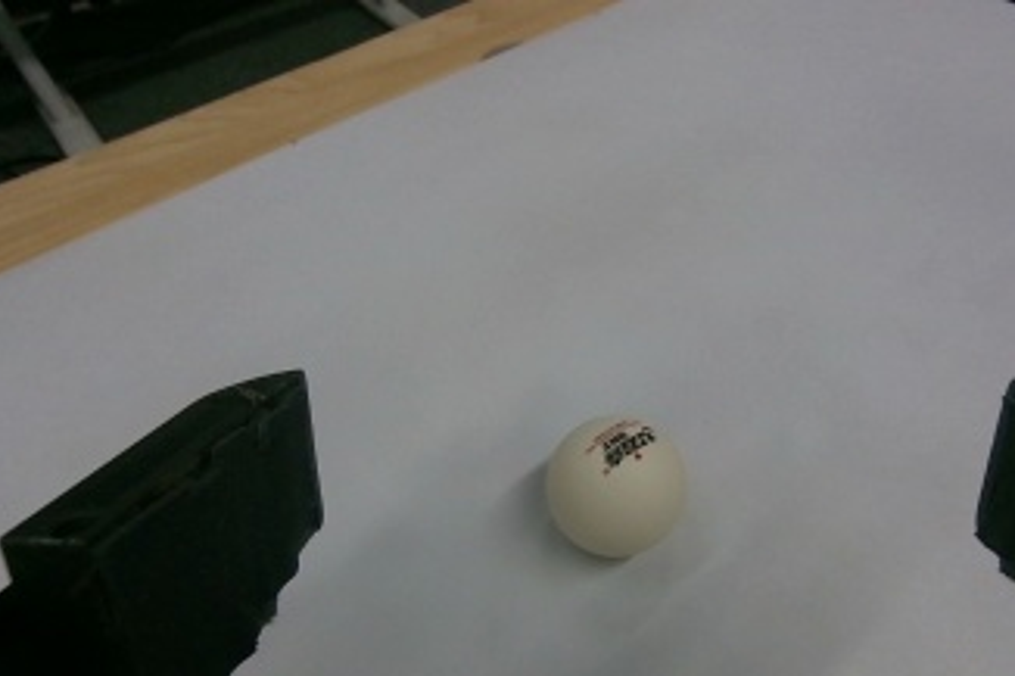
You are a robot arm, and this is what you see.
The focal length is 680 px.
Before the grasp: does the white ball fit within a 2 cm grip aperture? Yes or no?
no
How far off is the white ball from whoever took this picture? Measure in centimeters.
18
